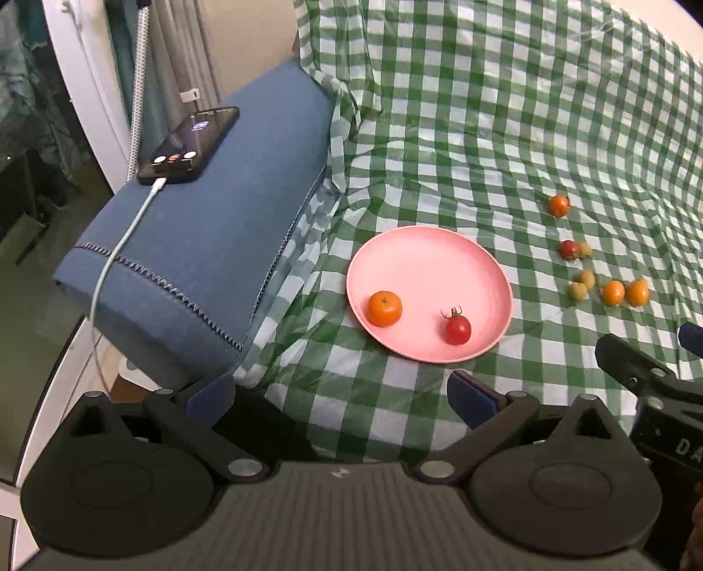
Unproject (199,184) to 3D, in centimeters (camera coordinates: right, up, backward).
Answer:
(-13.9, 10.5, -27.9)

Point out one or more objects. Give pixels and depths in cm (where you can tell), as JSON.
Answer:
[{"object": "blue cushion", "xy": [210, 247], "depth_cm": 26.4}, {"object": "phone", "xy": [189, 146], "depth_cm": 29.7}, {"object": "white charging cable", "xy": [101, 277]}, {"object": "cherry tomato", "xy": [458, 328], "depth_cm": 32.9}, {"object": "green checked cloth", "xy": [505, 131], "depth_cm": 55.8}, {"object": "small orange", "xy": [385, 308], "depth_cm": 33.7}]

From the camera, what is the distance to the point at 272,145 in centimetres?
35.6

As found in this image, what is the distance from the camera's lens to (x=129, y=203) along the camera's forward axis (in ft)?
0.840

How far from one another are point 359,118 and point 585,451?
607mm

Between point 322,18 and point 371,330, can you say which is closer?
point 371,330

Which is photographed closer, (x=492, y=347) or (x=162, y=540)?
(x=162, y=540)

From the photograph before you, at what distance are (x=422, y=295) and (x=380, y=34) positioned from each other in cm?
52.8

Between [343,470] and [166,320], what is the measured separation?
21.1 cm

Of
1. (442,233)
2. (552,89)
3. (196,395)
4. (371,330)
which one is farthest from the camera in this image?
(552,89)

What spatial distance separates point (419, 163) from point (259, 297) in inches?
15.34

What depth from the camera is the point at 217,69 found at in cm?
79.4

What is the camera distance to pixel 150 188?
0.269 meters

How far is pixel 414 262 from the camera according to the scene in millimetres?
406

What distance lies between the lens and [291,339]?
33.9 centimetres

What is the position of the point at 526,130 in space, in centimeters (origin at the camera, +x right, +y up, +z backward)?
(38.1, 34.1, -54.3)

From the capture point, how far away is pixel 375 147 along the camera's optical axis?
1.876ft

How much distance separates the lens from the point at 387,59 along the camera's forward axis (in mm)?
525
